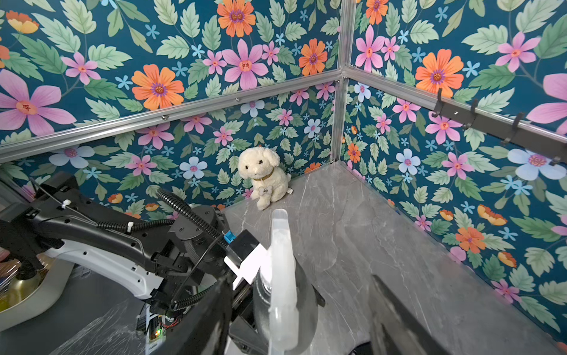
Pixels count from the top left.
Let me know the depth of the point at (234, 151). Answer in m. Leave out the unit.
0.768

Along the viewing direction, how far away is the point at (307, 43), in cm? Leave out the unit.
66.4

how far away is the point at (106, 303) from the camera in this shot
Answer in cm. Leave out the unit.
60.7

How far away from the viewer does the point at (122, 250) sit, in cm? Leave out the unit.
33.8

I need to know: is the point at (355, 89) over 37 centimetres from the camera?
Yes

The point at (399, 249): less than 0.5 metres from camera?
No

